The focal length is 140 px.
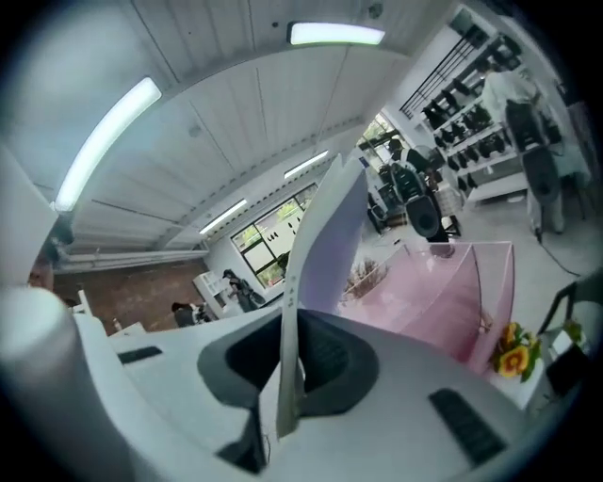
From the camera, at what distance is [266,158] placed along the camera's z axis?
2401 mm

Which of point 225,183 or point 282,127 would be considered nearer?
point 282,127

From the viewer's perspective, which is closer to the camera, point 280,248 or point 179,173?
point 179,173

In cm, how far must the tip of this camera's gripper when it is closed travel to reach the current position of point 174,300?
339.4

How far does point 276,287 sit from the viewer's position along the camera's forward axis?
410.2cm

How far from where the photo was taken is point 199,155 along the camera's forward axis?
59.34 inches

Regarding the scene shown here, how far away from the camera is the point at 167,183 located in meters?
1.53

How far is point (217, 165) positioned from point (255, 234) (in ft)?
8.11

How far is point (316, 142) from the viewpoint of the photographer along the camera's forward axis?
8.363 ft

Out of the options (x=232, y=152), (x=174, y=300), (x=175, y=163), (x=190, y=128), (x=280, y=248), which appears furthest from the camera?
(x=280, y=248)

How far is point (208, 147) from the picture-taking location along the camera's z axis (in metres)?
1.48

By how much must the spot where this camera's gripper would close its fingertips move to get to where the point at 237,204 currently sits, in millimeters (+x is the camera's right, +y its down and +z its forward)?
(-1165, -804, 2687)

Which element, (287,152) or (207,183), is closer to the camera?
(207,183)

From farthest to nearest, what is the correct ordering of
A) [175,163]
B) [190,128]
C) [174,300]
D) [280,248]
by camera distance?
1. [280,248]
2. [174,300]
3. [175,163]
4. [190,128]

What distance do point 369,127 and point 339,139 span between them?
1.14 metres

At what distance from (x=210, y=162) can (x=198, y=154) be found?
10.19 inches

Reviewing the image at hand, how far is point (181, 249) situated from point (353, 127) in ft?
16.55

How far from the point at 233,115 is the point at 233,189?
4.721 ft

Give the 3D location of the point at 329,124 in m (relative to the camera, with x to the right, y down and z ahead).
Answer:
(0.666, -2.221, 2.231)

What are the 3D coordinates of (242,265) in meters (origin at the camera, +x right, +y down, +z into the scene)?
(-1.539, 0.720, 4.061)

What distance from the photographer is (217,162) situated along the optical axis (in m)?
1.82

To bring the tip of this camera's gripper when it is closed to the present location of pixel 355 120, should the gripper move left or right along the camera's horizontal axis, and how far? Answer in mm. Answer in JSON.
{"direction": "right", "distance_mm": 1332}

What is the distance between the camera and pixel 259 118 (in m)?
1.47

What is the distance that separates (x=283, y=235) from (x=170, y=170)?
315.6cm

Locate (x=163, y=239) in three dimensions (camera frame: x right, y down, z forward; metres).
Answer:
(-2.820, -0.028, 2.425)

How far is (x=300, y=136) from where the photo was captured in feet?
7.27

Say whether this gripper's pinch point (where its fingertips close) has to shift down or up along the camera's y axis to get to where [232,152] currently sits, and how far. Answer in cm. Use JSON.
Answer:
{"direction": "up", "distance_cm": 136.4}
